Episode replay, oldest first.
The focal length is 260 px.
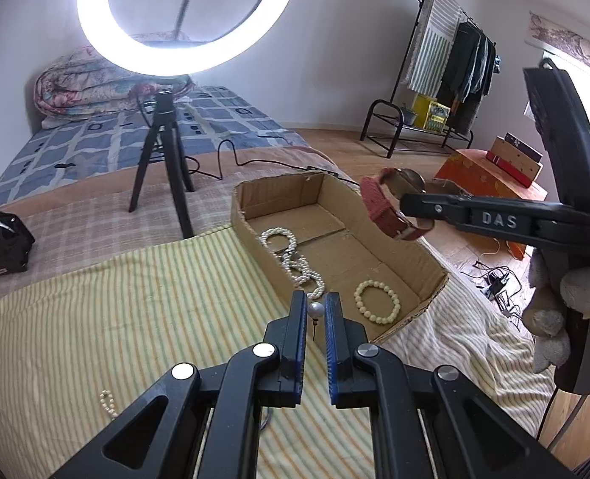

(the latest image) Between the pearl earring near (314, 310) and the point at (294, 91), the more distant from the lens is the point at (294, 91).
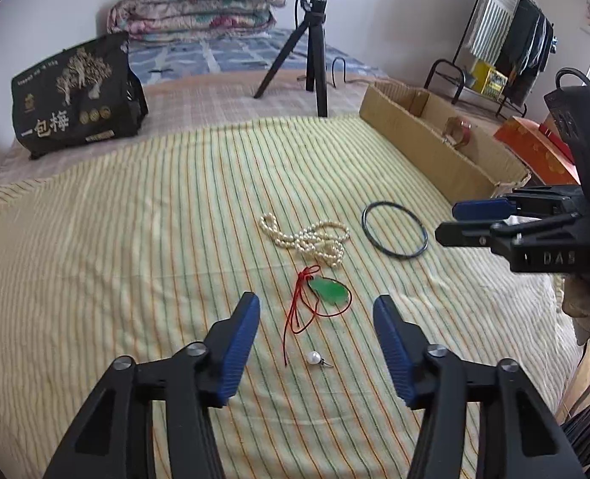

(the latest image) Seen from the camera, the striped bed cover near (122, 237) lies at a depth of 0.189 m.
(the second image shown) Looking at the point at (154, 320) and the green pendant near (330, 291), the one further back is the green pendant near (330, 291).
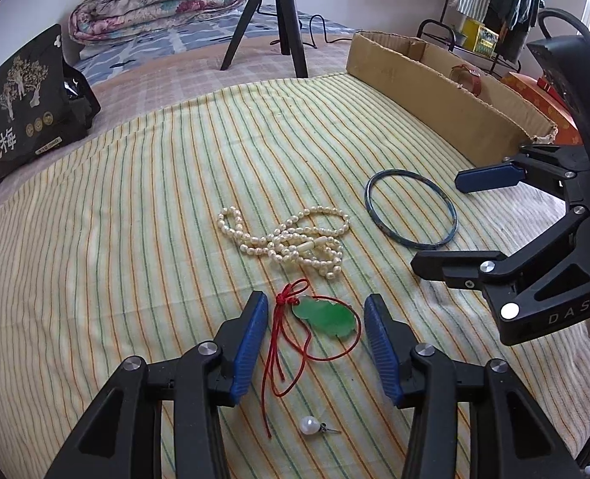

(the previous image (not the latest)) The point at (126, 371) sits 0.062 m from the camera.
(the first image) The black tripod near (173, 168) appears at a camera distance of 0.303 m.
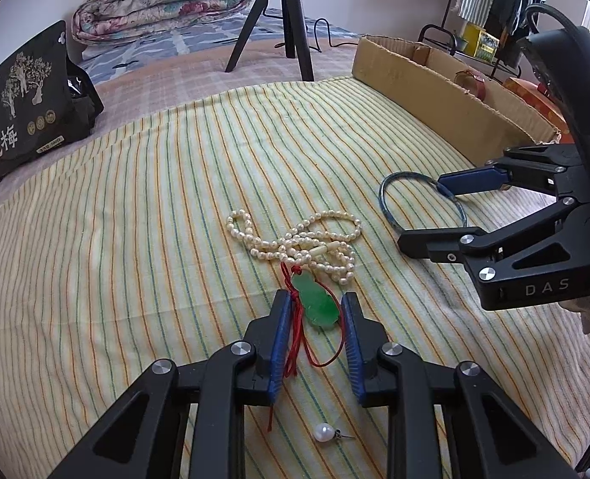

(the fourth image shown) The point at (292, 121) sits 0.217 m from the camera.
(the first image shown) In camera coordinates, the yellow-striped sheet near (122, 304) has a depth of 0.236 m.
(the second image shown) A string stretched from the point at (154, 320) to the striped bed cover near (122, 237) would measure 0.084 m.
